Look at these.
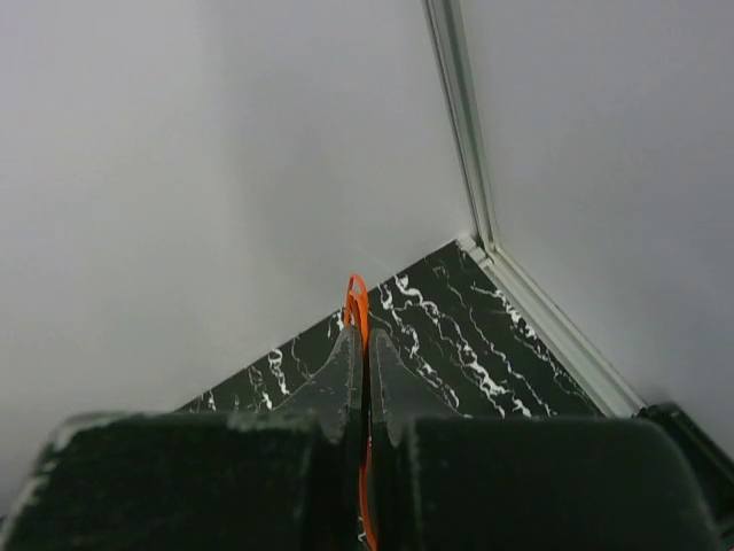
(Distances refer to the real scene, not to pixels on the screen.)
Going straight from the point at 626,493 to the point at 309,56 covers 508 mm.
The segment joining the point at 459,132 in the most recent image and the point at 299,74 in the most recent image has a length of 229 mm.
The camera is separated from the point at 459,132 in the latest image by 595 mm.
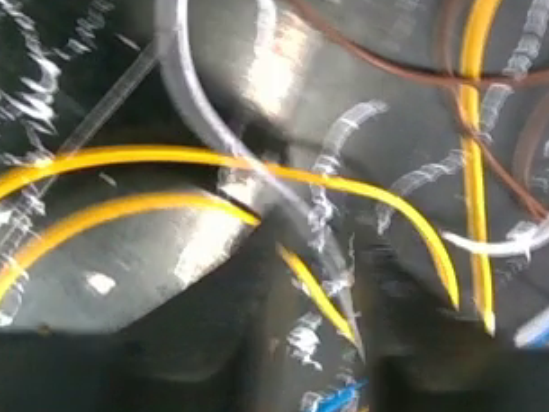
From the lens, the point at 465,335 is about 83 mm away.
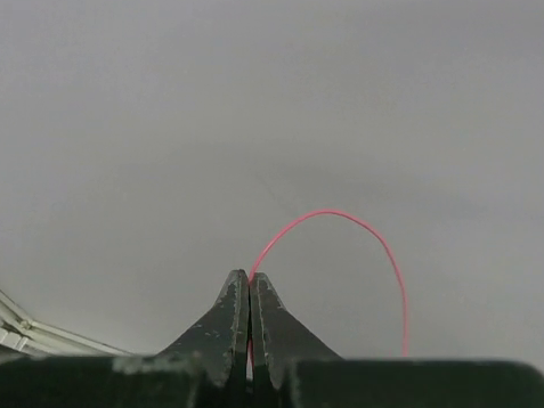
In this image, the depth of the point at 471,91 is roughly 190 mm.
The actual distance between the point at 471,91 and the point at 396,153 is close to 49 mm.
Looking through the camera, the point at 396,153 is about 228 mm away.
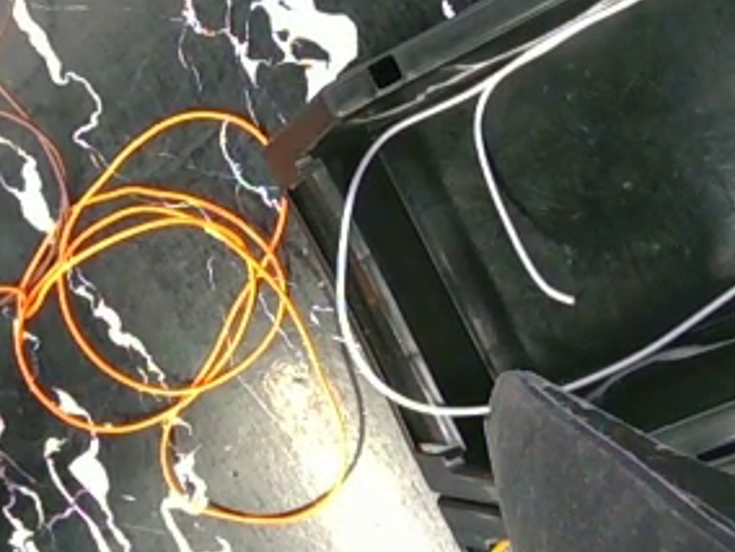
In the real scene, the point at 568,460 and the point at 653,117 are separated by 214 mm, point to point.
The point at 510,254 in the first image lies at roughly 773 mm from the camera.
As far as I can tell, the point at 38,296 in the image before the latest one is 651 mm from the camera.
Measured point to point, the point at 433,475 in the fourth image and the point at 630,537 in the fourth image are 212 mm apart.
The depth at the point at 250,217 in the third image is 316 mm.
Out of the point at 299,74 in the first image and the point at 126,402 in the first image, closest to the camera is the point at 299,74 in the first image.
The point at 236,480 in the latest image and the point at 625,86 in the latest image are 190 mm apart.
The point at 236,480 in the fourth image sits 373 mm from the camera.
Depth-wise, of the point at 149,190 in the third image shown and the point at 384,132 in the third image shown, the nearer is the point at 384,132 in the third image shown.
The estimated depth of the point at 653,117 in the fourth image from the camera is 314 mm.
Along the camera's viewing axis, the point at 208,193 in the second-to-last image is 311 mm out.
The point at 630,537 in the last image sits 103 mm from the camera.
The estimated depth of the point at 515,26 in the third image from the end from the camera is 169 mm.
